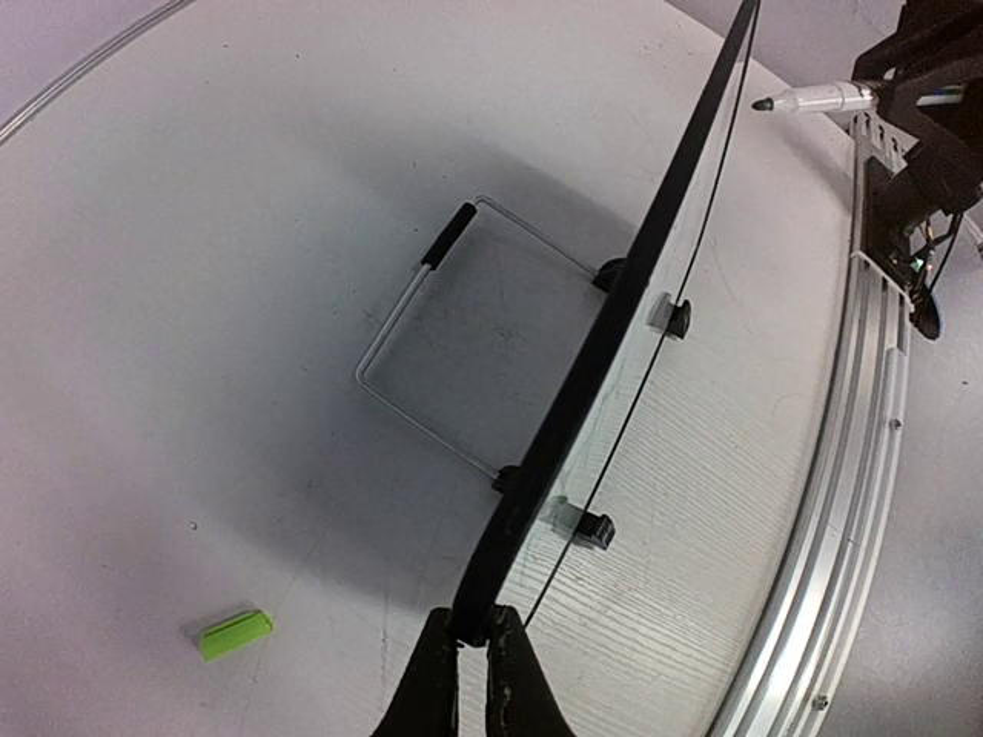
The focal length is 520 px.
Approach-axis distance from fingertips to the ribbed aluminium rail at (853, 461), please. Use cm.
21.1 centimeters.
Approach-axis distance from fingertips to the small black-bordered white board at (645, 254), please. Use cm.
3.2 centimeters.
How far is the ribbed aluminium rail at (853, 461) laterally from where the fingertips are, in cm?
Right by 30.0 centimeters.
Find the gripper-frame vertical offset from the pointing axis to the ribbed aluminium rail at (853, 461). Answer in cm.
Down by 13.3 centimeters.
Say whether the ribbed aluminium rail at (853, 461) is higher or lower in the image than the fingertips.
Higher.
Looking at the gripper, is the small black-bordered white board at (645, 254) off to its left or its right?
Right.
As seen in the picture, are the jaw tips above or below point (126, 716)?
Above.
